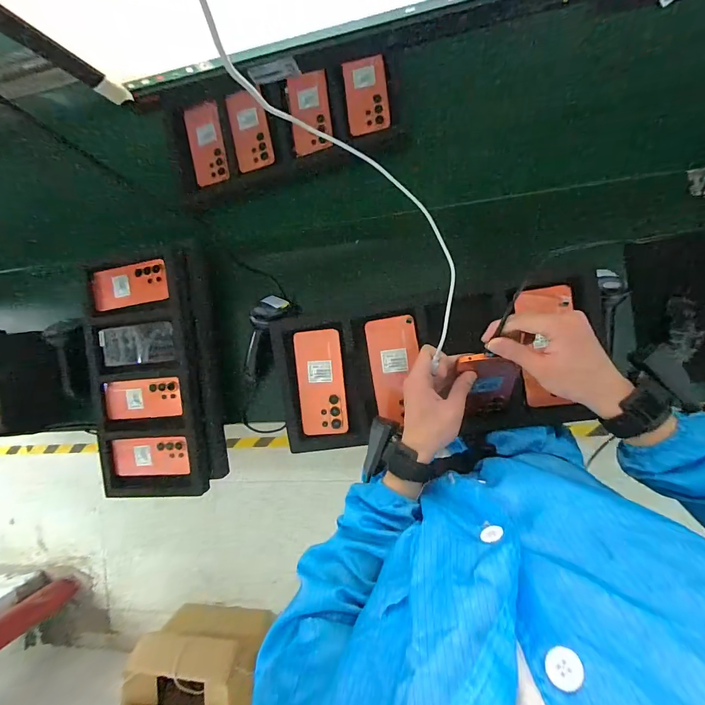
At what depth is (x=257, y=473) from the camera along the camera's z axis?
7.030 ft

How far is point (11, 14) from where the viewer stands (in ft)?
0.695

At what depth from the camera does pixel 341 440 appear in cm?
61.3

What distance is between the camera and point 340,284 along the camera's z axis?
70.8 centimetres

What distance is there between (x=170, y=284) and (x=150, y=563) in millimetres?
1720

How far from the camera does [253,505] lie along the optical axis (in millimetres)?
2101

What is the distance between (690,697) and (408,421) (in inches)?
11.21

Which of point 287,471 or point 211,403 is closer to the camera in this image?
point 211,403

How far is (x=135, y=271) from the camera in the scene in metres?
0.747

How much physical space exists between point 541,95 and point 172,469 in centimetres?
97.1

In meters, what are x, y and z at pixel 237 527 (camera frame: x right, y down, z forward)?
(-0.642, 0.976, 2.034)

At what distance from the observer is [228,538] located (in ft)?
6.564

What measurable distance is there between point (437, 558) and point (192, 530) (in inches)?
79.73

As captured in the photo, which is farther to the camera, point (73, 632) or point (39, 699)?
point (73, 632)

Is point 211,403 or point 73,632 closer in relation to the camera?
point 211,403

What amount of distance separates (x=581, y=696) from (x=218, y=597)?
2.141m

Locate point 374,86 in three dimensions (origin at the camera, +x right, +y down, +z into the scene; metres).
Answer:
(0.042, -0.519, 0.710)

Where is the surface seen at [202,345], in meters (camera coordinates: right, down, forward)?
(-0.309, -0.014, 0.750)

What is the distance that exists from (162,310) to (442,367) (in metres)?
0.607

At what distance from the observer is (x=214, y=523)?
2.002 m

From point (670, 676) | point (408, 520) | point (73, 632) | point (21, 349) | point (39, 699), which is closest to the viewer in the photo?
point (670, 676)

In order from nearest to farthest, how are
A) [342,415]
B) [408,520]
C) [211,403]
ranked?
[408,520], [342,415], [211,403]

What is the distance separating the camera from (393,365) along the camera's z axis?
0.587 m
